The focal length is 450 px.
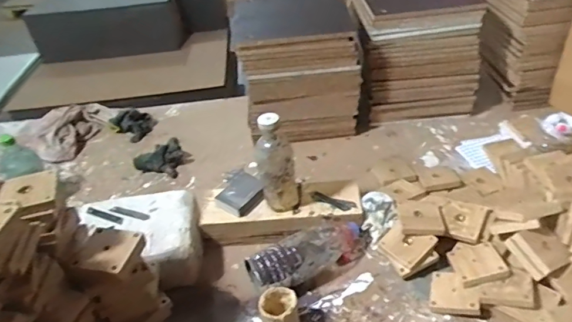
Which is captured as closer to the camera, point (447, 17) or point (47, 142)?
point (447, 17)

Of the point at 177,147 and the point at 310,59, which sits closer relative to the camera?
the point at 310,59

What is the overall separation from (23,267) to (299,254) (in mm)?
451

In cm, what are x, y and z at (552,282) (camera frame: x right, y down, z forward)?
(45.4, 20.7, 77.5)

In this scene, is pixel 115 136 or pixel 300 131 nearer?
pixel 300 131

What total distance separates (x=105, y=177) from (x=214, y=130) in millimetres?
356

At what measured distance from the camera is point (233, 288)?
2.933 feet

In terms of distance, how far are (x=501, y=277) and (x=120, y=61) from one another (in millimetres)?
2454

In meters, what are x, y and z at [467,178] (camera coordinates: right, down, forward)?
(0.420, 0.042, 1.054)

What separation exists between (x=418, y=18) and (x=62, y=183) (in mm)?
1007

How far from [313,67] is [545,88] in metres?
0.648

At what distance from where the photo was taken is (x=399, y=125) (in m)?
1.238

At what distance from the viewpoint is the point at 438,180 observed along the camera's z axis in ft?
3.401

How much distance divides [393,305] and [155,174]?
0.684 metres

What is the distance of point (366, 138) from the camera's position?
1.216 meters

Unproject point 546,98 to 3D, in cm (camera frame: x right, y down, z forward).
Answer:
(69.6, -16.7, 121.5)

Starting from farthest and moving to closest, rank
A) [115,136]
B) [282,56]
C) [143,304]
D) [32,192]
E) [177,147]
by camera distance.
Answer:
[115,136] → [177,147] → [282,56] → [143,304] → [32,192]

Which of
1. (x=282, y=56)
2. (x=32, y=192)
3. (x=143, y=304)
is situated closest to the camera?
(x=32, y=192)

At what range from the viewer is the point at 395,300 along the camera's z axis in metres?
0.832

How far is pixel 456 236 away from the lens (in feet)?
2.867

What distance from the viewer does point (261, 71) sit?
106.7cm

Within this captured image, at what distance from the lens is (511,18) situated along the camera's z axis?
1159mm

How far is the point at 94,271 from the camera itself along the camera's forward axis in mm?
658
